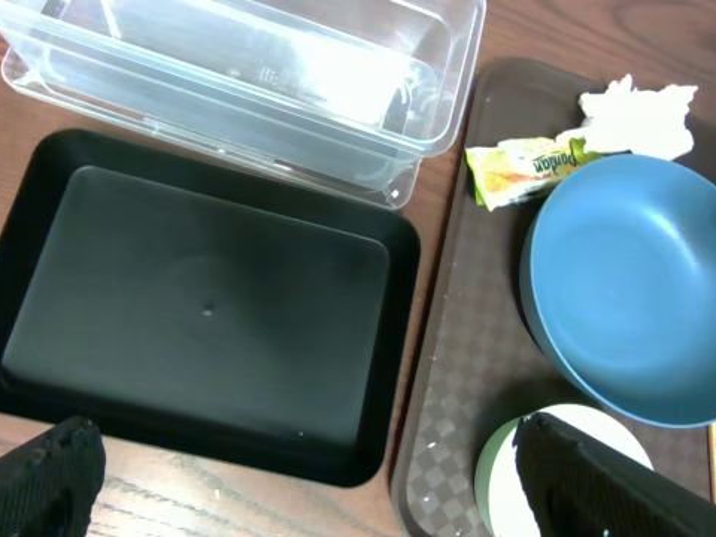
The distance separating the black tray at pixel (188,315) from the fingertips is 261 millimeters.
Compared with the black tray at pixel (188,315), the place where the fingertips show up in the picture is lower.
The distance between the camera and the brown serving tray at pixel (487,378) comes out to 363 millimeters.
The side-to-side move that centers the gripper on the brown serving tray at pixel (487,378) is 135 millimeters to the right.
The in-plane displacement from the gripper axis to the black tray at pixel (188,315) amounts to 84 millimeters to the left and 108 millimeters down.
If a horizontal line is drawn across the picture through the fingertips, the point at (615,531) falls below it.
